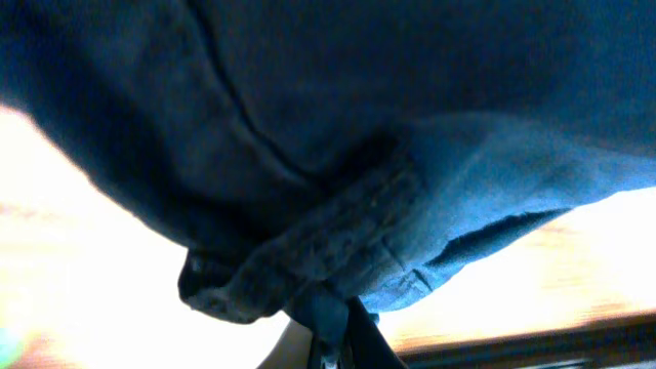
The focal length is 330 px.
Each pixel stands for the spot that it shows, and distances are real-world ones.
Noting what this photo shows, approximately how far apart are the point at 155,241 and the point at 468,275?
0.150m

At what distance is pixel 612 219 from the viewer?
6.43 inches

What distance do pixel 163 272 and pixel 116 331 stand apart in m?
0.055

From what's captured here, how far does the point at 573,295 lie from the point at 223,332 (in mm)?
214

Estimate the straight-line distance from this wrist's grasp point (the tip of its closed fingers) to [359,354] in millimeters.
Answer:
38

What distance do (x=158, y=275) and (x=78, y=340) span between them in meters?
0.068

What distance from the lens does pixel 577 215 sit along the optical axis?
0.512 feet

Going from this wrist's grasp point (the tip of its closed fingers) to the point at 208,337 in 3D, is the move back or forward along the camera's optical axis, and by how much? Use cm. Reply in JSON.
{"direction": "forward", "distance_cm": 8.3}

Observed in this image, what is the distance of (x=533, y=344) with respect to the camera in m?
0.250

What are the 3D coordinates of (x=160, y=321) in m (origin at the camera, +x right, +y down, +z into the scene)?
(-0.084, 0.067, 0.163)

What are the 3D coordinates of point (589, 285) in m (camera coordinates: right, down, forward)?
(0.161, 0.062, 0.205)

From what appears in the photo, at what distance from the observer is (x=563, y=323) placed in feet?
0.772

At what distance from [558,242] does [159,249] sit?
18.8 centimetres

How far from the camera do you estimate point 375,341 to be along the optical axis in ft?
0.203

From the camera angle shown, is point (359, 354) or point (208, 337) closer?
point (359, 354)

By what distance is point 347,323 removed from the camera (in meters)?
0.070

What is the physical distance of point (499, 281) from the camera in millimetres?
184

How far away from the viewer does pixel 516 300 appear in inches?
7.93

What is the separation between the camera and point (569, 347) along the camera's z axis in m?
0.256

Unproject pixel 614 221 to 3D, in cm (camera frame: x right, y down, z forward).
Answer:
(14.2, 1.8, 16.4)

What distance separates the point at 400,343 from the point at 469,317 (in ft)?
0.154
